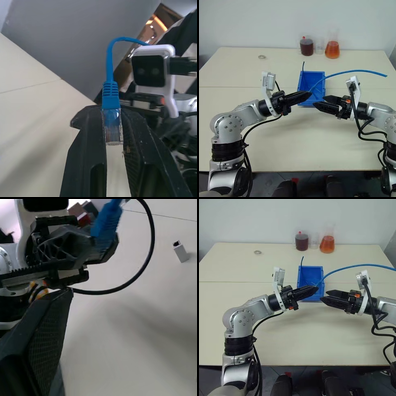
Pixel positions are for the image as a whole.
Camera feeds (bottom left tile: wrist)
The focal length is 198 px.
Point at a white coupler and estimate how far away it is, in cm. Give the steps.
Location: (180, 251)
Endpoints: (174, 242), (185, 260)
Size in pixels = sqrt((185 - 174)^2 + (260 - 242)^2) = 21 px
Actual size ≈ 3.8 cm
Depth = focal length * actual size / size in pixels = 198 * 3.8 / 21 = 35.8 cm
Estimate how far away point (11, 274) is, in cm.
14.4
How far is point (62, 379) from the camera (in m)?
0.312
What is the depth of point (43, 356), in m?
0.064
